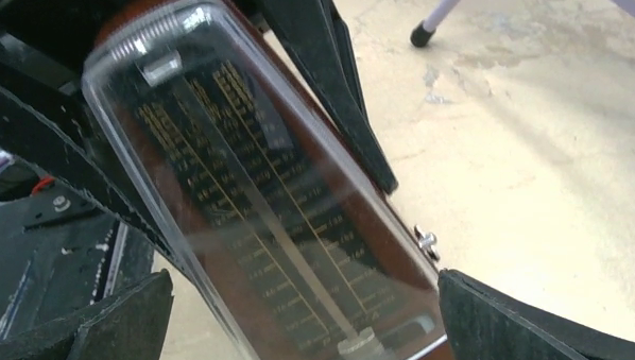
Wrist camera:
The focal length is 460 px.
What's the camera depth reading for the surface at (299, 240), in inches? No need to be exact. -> It's 6 inches away.
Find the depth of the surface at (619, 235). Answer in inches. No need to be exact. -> Estimated at 10 inches.
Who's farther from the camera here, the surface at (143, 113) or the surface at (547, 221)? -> I'd go with the surface at (547, 221).
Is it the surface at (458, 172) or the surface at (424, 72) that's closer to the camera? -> the surface at (458, 172)
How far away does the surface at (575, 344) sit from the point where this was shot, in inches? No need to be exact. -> Roughly 3 inches.
